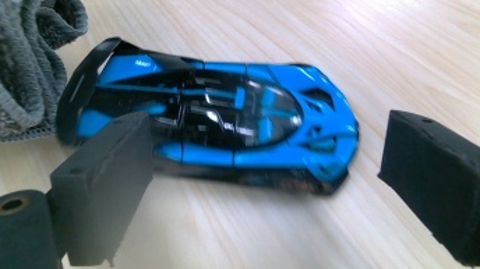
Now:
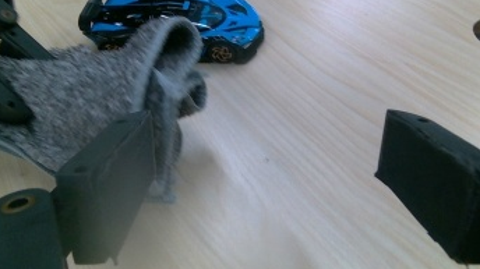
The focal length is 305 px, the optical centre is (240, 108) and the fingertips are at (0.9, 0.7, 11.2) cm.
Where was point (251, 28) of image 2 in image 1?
[347, 138]
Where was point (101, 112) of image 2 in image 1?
out of view
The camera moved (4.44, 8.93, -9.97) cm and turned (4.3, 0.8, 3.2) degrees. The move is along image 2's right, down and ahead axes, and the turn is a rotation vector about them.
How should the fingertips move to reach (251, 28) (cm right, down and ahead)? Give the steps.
Same point in image 1: (347, 138)
Lens distortion: small
Corrected for the turn = (347, 138) rotated by (-4.3, -0.8, -3.2) degrees = (345, 155)
Shift in y = 155 - 28 = 127 px
Pixels from centre = 155 - 108 = 47 px
Depth = (focal length * move down - pixels from centre * move ahead) / shift = (305 * 8.93 - 47 * (-9.97)) / 127 = (2723.65 - (-468.59)) / 127 = 3192.24 / 127 = 25.1 cm
Right of the camera = (x - centre x) * depth / focal length = (251 - 240) * 25.1 / 305 = 0.9 cm
Down from the camera = (y - centre y) * depth / focal length = (28 - 108) * 25.1 / 305 = -6.6 cm
Offset = (right, down, depth) - fingertips = (0.9, -6.6, 25.1) - (0.9, 0.7, 11.2) = (0.0, -7.3, 13.9) cm
If I closed now, would that point be between the fingertips? no
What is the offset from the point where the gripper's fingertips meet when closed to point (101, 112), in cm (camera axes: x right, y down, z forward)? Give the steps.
Same point in image 1: out of view, so can't triangulate
Estimated depth: about 14.6 cm
Right of the camera = (x - centre x) * depth / focal length = (101 - 240) * 14.6 / 305 = -6.7 cm
Down from the camera = (y - centre y) * depth / focal length = (112 - 108) * 14.6 / 305 = 0.2 cm
Offset = (right, down, depth) - fingertips = (-6.7, 0.2, 14.6) - (0.9, 0.7, 11.2) = (-7.6, -0.5, 3.4) cm
If I closed now, would that point be between the fingertips? no
